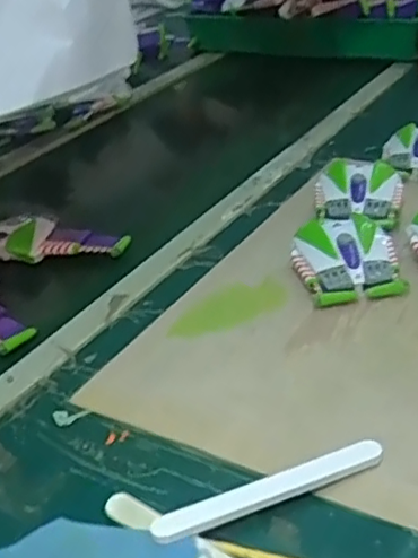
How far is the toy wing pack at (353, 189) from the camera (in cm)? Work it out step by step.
Endpoints: (315, 192), (403, 192)
Physical span ≈ 10.9 cm
Span in pixels = 403 - 315 = 88 px
Focal length ≈ 710 px
Distance from the camera = focal length · physical span / span in pixels = 710 · 10.9 / 88 = 87.9 cm
